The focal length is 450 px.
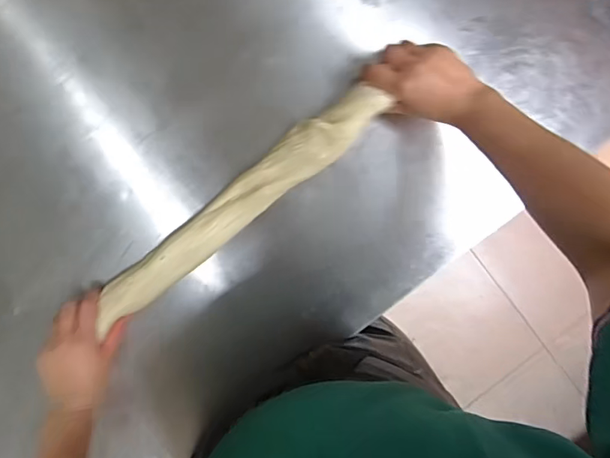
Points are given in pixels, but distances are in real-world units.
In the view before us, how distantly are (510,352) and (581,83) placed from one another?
1.011 metres

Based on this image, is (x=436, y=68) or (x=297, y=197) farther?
(x=297, y=197)

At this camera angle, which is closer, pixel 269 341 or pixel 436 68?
pixel 436 68

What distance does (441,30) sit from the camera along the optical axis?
0.591 metres

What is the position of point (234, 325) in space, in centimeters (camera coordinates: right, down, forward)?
(-9.0, 11.7, 56.4)

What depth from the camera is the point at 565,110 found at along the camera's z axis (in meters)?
0.597

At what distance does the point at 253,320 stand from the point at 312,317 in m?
0.073

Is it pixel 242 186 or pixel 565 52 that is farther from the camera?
pixel 565 52

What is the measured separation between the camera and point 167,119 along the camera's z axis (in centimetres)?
54.7

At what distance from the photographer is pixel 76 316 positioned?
0.499 meters

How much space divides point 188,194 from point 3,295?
263 mm

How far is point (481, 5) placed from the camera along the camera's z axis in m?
0.576

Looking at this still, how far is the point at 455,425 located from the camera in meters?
0.297

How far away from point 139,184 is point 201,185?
79 mm

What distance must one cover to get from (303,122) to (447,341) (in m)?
1.114

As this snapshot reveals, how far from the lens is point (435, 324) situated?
1469 millimetres

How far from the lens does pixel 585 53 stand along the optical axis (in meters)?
0.588

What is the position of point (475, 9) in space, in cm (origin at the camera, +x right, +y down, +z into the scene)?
(21.5, -28.1, 57.6)

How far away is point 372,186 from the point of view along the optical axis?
56.9 cm

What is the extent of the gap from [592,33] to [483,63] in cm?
13.8

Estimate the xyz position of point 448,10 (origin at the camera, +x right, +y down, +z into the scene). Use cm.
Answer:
(18.4, -28.5, 58.2)
